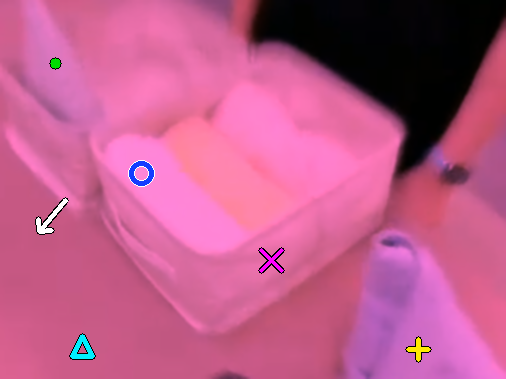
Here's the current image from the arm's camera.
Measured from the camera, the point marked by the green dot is 68 cm away.
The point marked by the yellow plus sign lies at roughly 49 cm from the camera.
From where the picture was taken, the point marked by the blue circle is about 60 cm away.
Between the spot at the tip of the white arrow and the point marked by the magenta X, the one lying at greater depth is the spot at the tip of the white arrow.
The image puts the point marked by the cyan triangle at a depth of 58 cm.
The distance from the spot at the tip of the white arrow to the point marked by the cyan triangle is 17 cm.
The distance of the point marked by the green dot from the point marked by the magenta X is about 36 cm.
